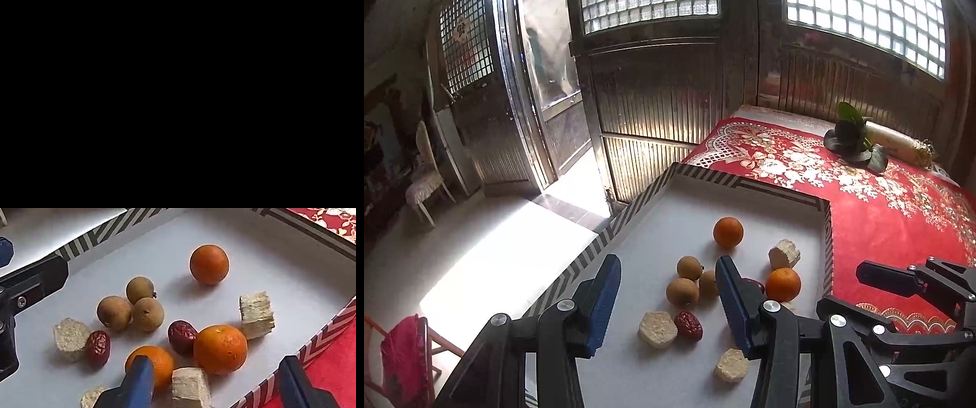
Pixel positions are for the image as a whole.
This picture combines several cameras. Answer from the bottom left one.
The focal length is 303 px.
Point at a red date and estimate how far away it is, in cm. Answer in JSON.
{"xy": [182, 336], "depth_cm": 20.2}
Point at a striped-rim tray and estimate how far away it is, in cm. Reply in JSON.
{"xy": [326, 233], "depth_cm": 23.9}
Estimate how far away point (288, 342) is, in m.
0.207
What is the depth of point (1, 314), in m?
0.096
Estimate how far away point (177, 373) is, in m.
0.174
